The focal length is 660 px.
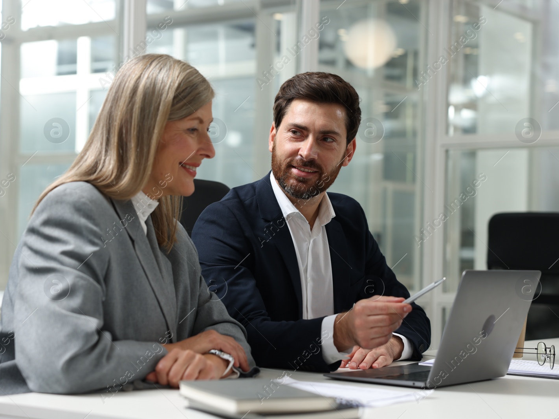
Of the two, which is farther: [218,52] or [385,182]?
[385,182]

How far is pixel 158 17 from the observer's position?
325 cm

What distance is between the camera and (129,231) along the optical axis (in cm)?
134

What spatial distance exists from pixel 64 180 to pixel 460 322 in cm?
84

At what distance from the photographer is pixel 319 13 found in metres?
4.13

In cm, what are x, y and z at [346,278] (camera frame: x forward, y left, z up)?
(205, -21, -21)

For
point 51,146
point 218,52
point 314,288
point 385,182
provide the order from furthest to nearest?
point 385,182 > point 218,52 > point 51,146 > point 314,288

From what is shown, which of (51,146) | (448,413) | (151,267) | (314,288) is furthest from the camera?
(51,146)

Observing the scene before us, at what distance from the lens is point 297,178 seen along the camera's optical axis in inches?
80.5

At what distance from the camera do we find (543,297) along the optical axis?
3097 mm

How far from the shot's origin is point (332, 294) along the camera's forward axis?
6.65ft

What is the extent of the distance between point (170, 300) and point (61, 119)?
1.70 metres

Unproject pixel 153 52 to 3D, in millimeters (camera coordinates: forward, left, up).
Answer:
(3341, 635, 793)

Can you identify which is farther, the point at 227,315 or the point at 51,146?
the point at 51,146

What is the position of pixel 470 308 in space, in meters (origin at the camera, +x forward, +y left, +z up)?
(1.31, -0.38, -0.20)

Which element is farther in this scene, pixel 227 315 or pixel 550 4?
pixel 550 4

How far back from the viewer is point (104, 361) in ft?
3.83

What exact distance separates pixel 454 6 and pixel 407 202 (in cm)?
139

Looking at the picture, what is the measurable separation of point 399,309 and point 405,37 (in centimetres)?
354

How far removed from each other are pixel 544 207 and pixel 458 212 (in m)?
0.56

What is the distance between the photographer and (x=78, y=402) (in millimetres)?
1110

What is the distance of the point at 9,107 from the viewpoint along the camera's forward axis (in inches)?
106

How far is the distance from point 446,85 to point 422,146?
450mm
